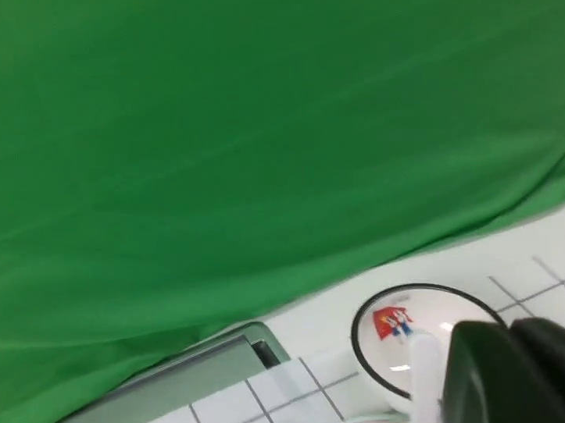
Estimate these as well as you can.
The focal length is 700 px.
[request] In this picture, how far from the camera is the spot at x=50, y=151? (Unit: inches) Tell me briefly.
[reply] The camera depth at the spot at x=50, y=151 is 17.3 inches.
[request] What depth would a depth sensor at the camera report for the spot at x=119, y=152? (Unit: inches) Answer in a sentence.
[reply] The estimated depth of the spot at x=119, y=152 from the camera is 18.4 inches.
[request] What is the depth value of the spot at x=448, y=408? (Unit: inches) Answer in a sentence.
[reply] The range from the camera to the spot at x=448, y=408 is 4.7 inches.
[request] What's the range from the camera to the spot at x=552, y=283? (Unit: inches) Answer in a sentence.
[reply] Along the camera's viewing axis, the spot at x=552, y=283 is 25.5 inches out.
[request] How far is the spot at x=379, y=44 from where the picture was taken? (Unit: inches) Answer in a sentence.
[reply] From the lens, the spot at x=379, y=44 is about 21.0 inches away.
